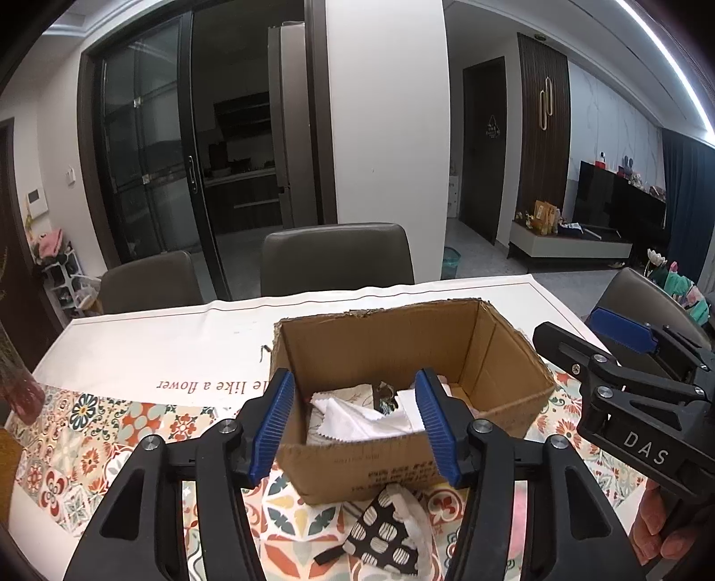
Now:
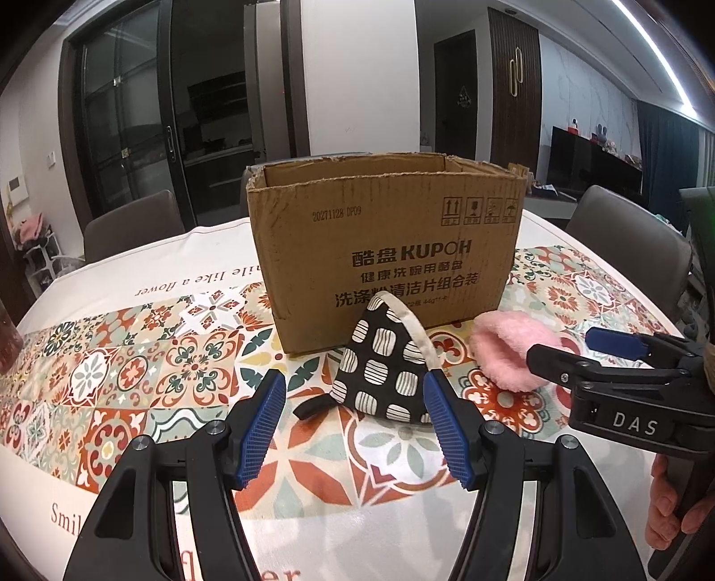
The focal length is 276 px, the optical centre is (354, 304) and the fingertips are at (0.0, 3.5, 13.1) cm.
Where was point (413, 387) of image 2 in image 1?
[405, 559]
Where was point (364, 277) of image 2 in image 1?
[378, 479]
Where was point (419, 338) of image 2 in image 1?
[415, 536]
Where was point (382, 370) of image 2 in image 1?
[383, 545]
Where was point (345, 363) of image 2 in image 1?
[356, 532]
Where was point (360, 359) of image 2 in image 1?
[368, 534]
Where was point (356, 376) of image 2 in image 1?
[363, 542]
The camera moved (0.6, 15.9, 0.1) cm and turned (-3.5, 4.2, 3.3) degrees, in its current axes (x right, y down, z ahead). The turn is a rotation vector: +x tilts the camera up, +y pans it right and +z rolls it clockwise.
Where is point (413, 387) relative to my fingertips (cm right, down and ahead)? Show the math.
Same point in image 1: (405, 559)
Lens distortion: too large to triangulate
Depth by eye ~ 17.7 cm
Right of the camera ~ 4.0 cm
Down from the camera ~ 5.6 cm
Offset = (right, down, depth) - fingertips = (4.0, 5.6, 17.7) - (0.0, 3.5, 13.1) = (4.0, 2.1, 4.6) cm
Is that point where the fingertips would close? no
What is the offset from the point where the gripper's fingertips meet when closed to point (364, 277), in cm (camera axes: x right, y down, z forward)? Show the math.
Same point in image 1: (378, 479)
Lens distortion: too large to triangulate
Depth by eye ~ 21.1 cm
Right of the camera = (x - centre x) * depth / focal length = (364 - 354) * 21.1 / 276 = 0.8 cm
Down from the camera = (y - centre y) * depth / focal length = (277 - 304) * 21.1 / 276 = -2.1 cm
Offset = (right, down, depth) - fingertips = (0.8, -2.1, 21.1) - (0.0, 3.5, 13.1) = (0.8, -5.6, 8.0) cm
Is that point where the fingertips would close? no
